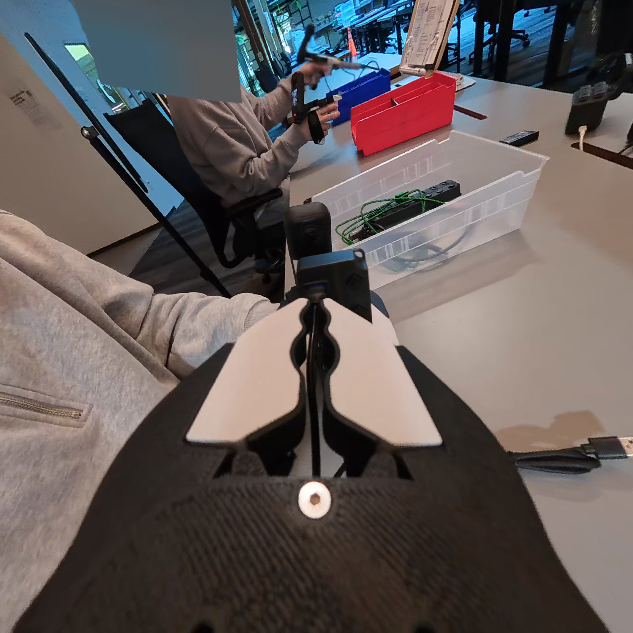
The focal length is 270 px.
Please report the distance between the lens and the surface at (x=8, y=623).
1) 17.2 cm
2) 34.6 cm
1

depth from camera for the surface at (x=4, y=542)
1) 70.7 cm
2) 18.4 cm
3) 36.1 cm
2

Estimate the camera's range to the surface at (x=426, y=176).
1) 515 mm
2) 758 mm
1

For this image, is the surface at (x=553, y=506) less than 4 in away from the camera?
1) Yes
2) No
2

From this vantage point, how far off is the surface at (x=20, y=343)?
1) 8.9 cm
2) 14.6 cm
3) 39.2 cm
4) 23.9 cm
4

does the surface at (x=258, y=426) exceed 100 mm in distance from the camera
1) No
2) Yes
1

